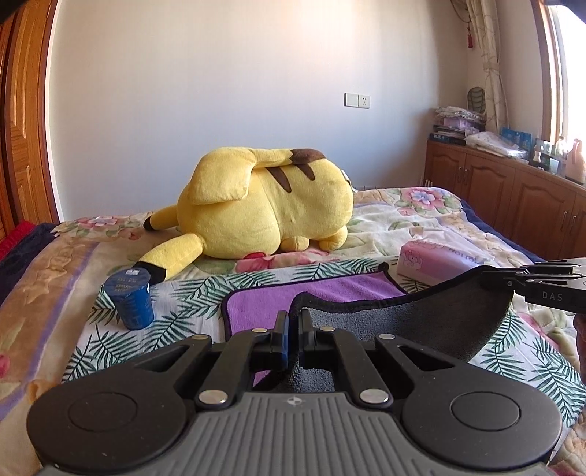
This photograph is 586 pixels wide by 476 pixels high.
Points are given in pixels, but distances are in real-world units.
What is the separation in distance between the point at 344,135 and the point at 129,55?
1364 mm

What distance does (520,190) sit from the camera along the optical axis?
990mm

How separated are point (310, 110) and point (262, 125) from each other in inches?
11.30

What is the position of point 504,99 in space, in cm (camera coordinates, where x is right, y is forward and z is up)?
(134.7, 115.3, 100.1)

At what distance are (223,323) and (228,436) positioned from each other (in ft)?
1.029

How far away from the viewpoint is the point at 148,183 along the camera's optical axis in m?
1.358

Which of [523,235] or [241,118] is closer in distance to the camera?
[523,235]

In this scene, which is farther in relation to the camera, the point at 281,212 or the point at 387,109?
the point at 387,109

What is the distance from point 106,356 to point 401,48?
2027 mm

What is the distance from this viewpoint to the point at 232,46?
112.7 cm

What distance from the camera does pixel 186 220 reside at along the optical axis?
0.488 m

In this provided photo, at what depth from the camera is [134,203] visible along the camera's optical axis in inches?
54.45

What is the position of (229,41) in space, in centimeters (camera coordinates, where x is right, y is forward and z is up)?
(-35.8, 111.2, 114.5)

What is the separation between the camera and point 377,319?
19.8cm

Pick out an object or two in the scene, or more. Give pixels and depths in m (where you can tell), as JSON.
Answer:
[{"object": "yellow plush toy", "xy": [270, 209], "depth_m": 0.535}, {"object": "blue cup", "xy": [129, 300], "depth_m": 0.289}, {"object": "towel", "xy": [322, 293]}, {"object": "pink tissue pack", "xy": [440, 256], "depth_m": 0.410}, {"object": "floral bedspread", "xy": [403, 216], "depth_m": 0.785}]

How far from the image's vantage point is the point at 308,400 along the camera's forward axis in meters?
0.059

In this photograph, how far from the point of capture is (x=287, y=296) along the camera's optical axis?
0.396 meters

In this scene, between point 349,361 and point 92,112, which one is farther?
point 92,112
